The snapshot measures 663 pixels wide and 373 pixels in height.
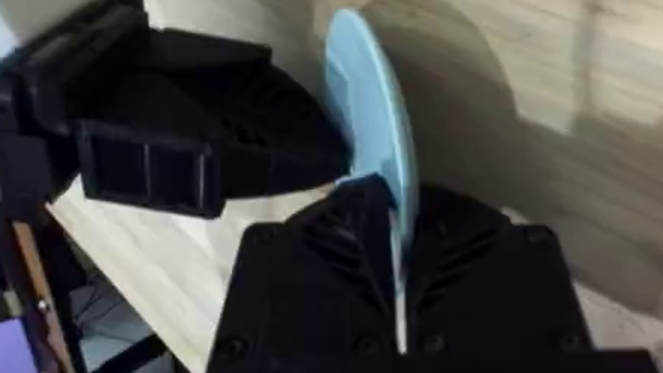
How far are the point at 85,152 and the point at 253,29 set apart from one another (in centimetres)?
11.9

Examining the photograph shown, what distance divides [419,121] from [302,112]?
5.5 centimetres

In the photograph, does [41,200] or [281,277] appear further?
[41,200]

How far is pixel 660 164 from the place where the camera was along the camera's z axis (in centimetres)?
16.1

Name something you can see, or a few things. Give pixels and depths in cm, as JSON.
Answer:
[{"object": "plate", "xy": [371, 128], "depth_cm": 20.4}]

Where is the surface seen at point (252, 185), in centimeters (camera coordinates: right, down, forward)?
(-3.1, -0.1, 22.7)

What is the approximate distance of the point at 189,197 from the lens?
21.8 cm

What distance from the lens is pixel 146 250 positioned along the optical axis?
0.573 metres

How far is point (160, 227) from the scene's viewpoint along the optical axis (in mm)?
518

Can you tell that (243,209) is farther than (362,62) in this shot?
Yes

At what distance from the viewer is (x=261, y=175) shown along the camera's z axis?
8.90 inches

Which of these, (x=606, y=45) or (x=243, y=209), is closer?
(x=606, y=45)

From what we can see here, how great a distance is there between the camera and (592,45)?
0.530 ft

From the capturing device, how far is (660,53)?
0.148 m

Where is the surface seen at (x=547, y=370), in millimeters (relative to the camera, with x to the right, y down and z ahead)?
(41, 35, 102)

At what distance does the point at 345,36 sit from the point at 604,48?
0.314 feet

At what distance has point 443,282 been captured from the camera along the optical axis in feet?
0.439

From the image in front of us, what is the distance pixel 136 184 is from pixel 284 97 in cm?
7.5
